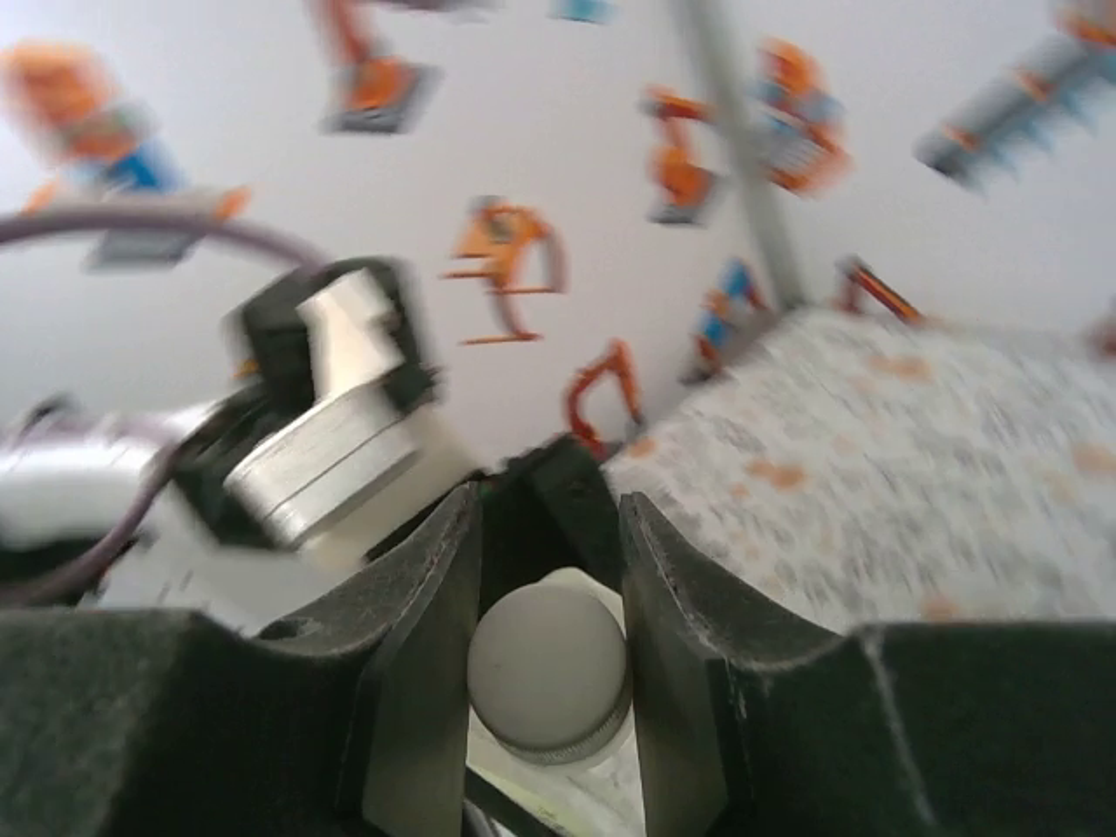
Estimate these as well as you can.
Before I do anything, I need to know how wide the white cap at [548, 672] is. About 2.7 cm
